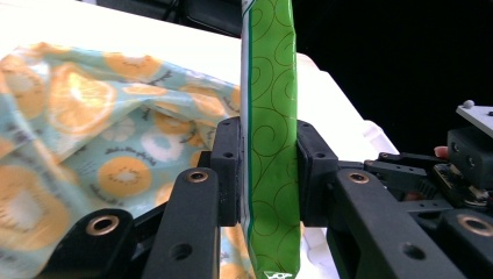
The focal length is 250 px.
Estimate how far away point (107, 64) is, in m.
0.191
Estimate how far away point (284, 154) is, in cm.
9.1
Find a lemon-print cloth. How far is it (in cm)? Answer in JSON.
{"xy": [112, 115], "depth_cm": 17.8}
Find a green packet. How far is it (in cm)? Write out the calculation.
Pixel: (271, 206)
Opposite edges: (244, 139), (296, 138)
Apparent size = √((296 − 244)² + (139 − 138)²) = 52 px
Real size ≈ 1.9 cm
Distance = focal length × real size ÷ apparent size = 250 × 1.9 ÷ 52 = 9.1 cm
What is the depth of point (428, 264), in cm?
4.5
